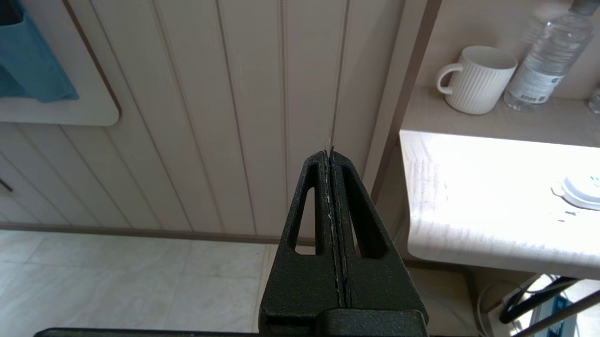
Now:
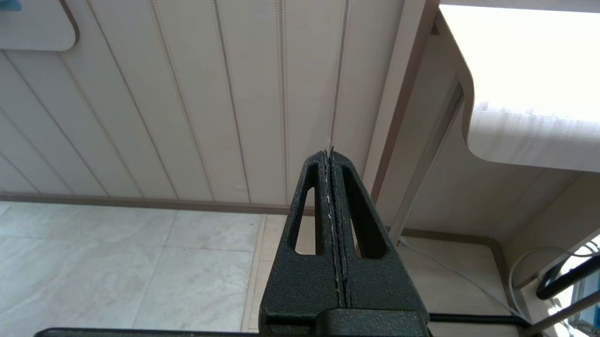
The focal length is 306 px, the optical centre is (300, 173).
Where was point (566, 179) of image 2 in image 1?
hidden
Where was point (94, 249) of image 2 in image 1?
[122, 276]
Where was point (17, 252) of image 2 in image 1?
[55, 278]
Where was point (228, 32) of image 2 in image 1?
[242, 116]
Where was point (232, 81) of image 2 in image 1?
[244, 149]
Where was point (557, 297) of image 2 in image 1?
[518, 320]
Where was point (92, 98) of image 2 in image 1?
[126, 156]
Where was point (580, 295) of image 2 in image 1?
[537, 318]
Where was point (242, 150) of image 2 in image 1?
[250, 196]
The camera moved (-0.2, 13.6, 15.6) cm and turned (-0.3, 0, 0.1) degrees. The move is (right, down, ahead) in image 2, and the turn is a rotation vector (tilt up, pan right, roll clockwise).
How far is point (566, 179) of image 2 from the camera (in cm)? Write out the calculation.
In image 1: hidden, so can't triangulate
Estimated depth ≈ 73.7 cm
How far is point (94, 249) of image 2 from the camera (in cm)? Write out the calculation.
In image 1: (122, 276)
Lens distortion: small
Without the rotation = (122, 276) rotated by (0.3, 0, -0.1) degrees = (122, 275)
Parallax in x = 122 - 94 = 28 px
Pixels from centre = 122 - 300 = -178 px
Depth = (focal length * move right - pixels from centre * move ahead) / parallax = (306 * (-0.2) - (-178) * 15.6) / 28 = (-61.2 - (-2776.8)) / 28 = 2715.6 / 28 = 97.0 cm
